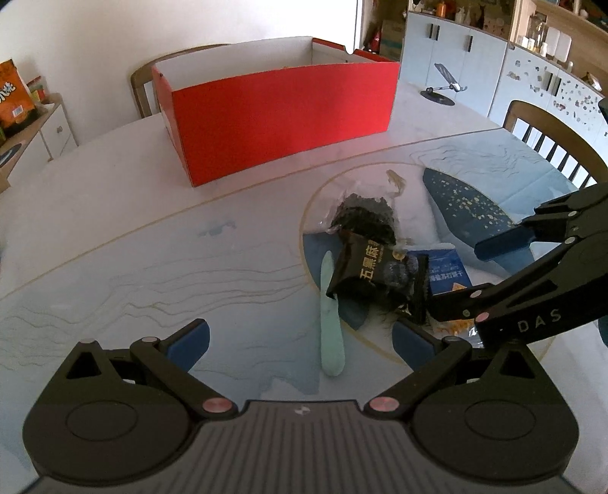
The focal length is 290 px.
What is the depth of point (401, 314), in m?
0.188
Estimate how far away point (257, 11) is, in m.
0.804
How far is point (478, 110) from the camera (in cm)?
170.1
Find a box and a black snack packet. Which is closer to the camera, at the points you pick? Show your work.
Box: pixel (239, 107), depth ≈ 24.1 cm
Black snack packet: pixel (370, 271), depth ≈ 17.7 cm
Compare the depths: 17.7 < 24.1
Closer to the camera: black snack packet
